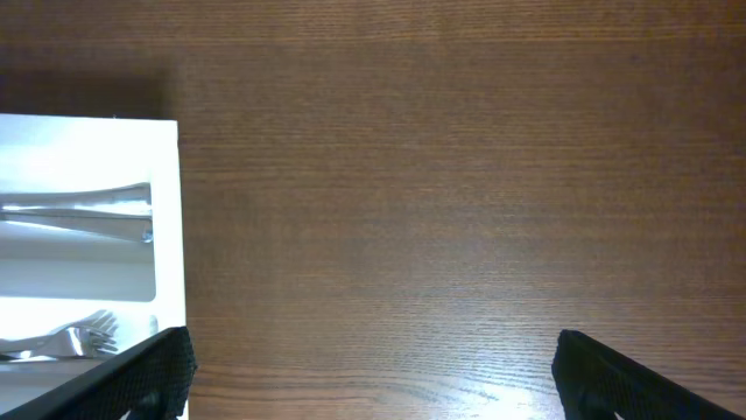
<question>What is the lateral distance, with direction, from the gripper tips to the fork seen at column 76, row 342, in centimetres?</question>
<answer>Close to 22.7 cm to the left.</answer>
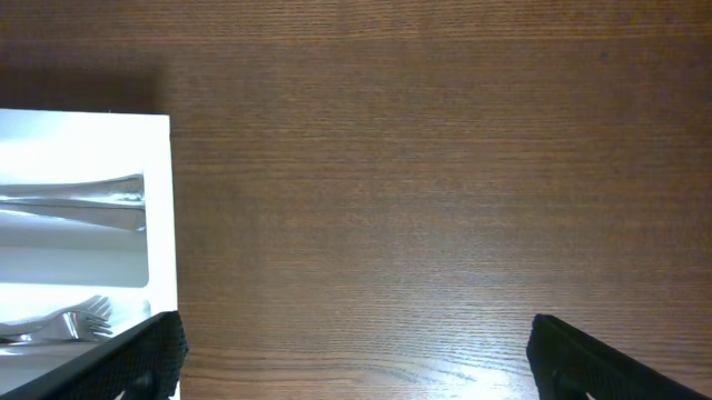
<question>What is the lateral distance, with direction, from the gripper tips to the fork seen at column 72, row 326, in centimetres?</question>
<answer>Close to 22.7 cm to the left.</answer>
